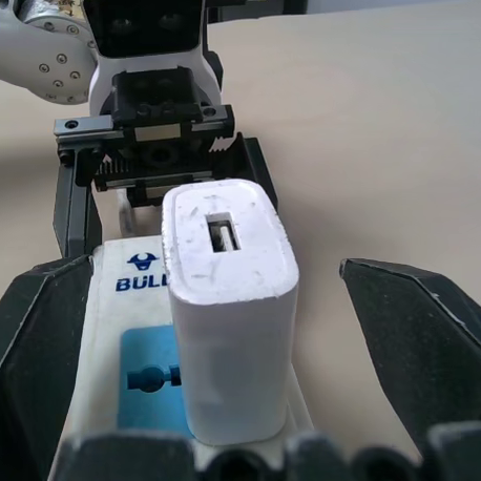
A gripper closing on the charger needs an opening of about 2.4 centimetres.
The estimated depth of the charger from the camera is 7.5 centimetres.
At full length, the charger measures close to 5.9 centimetres.
